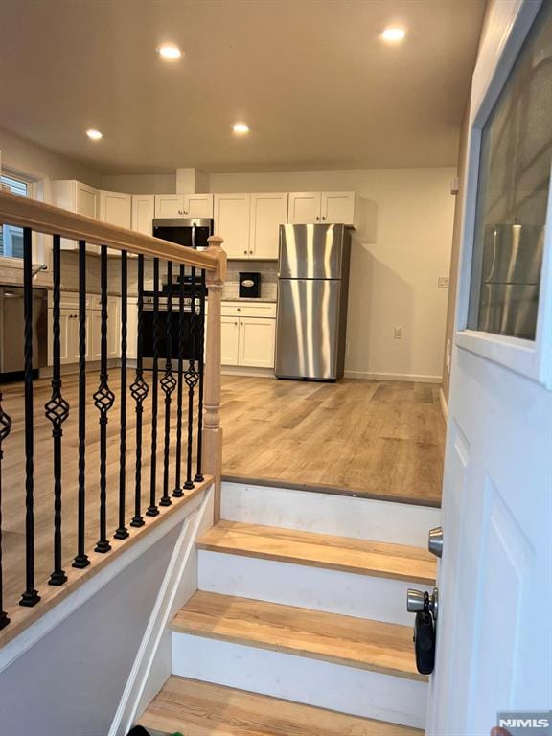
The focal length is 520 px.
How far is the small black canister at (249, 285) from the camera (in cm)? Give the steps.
Endpoints: (249, 272), (249, 298)
Real span ≈ 30.4 cm
Apparent span = 298 - 272 = 26 px
Depth = focal length · real span / apparent span = 520 · 30.4 / 26 = 608.0 cm
